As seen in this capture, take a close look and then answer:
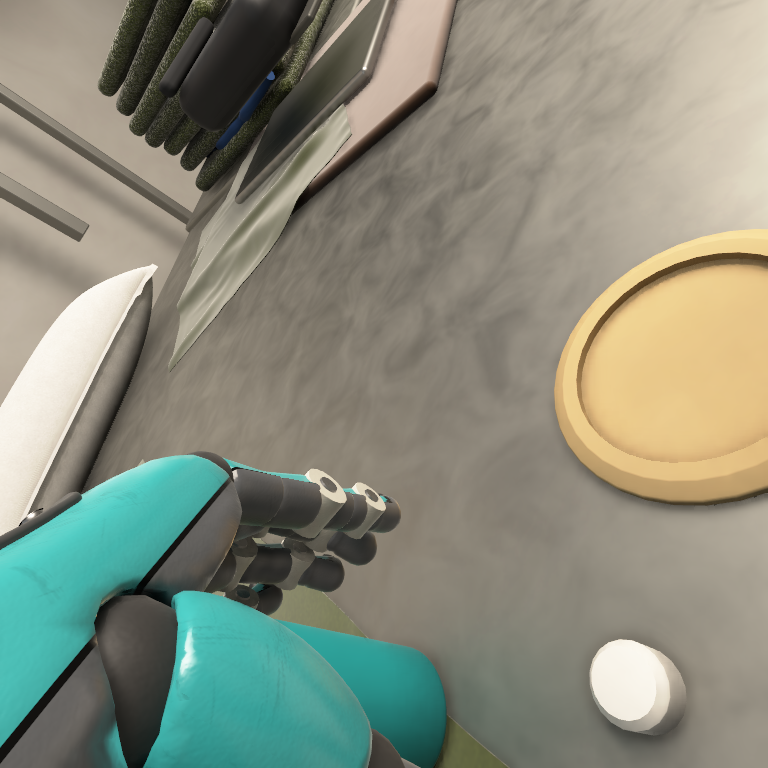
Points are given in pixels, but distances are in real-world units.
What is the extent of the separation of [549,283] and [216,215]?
120.6 centimetres

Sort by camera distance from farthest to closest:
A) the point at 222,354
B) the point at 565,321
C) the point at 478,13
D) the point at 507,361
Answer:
the point at 222,354, the point at 478,13, the point at 507,361, the point at 565,321

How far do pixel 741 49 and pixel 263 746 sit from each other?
0.415 metres

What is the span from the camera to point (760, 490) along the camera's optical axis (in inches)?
7.92

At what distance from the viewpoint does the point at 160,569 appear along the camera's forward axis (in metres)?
0.060

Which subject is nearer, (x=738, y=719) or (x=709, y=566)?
(x=738, y=719)

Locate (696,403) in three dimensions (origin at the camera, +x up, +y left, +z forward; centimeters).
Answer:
(-0.9, -13.9, 23.5)

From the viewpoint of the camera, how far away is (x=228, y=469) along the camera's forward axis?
89 millimetres

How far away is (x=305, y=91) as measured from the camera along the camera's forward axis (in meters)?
1.039

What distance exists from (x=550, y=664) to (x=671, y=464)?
102 millimetres

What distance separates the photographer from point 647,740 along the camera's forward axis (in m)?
0.195

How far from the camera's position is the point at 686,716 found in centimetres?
18.9

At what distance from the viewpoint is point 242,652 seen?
0.053 meters

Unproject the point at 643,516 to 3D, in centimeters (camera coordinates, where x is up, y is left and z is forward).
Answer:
(-5.8, -11.4, 23.2)

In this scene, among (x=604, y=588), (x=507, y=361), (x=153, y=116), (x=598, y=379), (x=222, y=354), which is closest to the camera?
(x=604, y=588)

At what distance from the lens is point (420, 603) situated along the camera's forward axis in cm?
30.1

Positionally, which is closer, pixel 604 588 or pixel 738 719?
pixel 738 719

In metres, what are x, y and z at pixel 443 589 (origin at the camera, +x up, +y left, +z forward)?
(-0.114, -0.033, 0.294)

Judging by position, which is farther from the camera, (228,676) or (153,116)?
(153,116)

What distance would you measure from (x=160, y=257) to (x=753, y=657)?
2.358 metres

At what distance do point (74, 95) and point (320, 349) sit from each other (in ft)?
7.385

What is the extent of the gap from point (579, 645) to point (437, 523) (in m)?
0.109

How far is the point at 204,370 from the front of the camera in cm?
82.0
